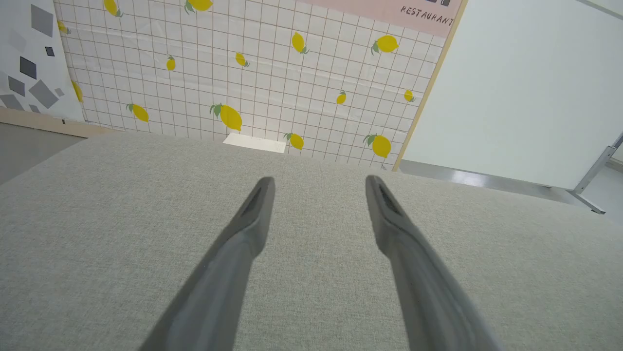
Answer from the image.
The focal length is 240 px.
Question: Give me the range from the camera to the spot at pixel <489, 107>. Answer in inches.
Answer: 41

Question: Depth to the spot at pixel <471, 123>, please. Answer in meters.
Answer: 1.07

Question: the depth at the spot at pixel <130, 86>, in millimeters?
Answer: 843

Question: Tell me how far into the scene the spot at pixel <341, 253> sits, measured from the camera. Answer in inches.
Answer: 10

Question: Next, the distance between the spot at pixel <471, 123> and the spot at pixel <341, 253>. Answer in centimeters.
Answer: 113

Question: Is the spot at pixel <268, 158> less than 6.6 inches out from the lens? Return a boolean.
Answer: False

